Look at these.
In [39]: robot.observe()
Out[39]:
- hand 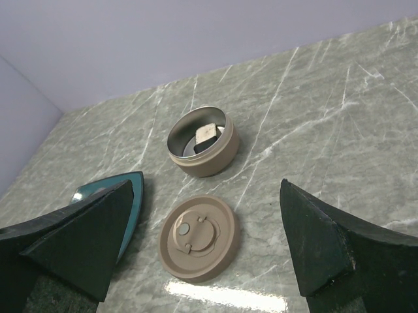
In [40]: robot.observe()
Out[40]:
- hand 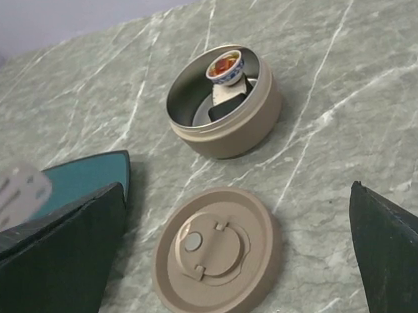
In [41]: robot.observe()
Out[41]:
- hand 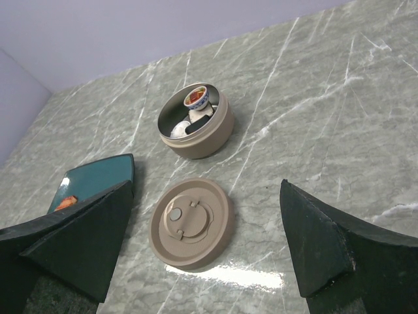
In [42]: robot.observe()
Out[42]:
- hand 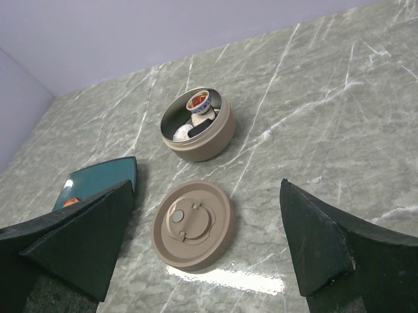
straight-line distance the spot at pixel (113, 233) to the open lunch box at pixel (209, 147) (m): 0.252
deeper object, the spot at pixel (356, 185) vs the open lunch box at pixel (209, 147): open lunch box at pixel (209, 147)
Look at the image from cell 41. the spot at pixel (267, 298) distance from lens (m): 0.252
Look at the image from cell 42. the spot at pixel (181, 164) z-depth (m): 0.416
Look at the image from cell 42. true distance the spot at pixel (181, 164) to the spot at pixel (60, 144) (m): 0.409
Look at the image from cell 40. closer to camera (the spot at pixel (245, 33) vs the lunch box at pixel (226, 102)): lunch box at pixel (226, 102)
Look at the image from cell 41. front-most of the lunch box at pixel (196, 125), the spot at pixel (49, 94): lunch box at pixel (196, 125)
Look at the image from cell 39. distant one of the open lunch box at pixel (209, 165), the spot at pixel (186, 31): spot at pixel (186, 31)
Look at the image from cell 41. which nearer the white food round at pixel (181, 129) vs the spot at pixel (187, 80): white food round at pixel (181, 129)
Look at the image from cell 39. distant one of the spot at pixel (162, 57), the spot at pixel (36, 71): spot at pixel (36, 71)
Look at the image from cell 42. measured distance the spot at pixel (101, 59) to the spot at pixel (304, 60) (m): 0.538
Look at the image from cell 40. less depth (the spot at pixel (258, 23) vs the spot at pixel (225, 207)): spot at pixel (225, 207)
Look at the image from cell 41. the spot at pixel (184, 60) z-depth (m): 0.586
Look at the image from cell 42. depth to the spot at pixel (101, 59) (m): 0.694
